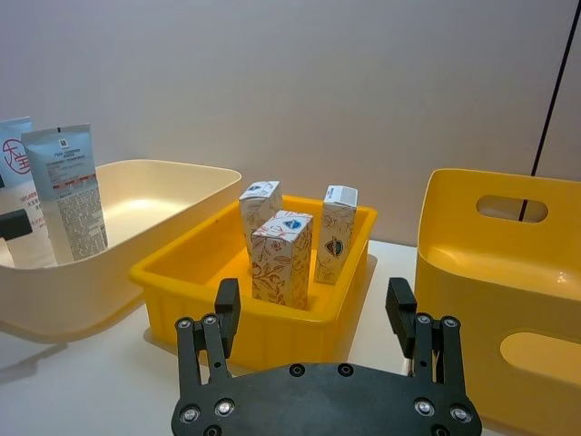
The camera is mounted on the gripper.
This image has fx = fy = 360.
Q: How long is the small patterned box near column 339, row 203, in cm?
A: 11.0
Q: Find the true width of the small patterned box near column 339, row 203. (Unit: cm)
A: 3.3
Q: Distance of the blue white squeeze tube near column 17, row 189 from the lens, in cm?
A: 37.5
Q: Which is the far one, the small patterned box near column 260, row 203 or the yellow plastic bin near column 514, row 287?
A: small patterned box
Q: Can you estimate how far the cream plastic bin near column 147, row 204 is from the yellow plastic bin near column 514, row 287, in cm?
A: 58.0
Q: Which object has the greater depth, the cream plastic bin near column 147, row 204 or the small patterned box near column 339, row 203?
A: cream plastic bin
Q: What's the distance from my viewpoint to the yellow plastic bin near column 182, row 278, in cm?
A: 36.2
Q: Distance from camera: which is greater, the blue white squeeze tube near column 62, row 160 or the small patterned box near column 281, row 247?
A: blue white squeeze tube
